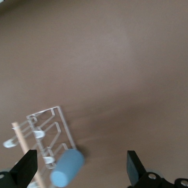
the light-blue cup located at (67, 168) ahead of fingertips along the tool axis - 28.2 cm
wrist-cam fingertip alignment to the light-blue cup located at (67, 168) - Left: 6.5 cm, then down: 18.5 cm
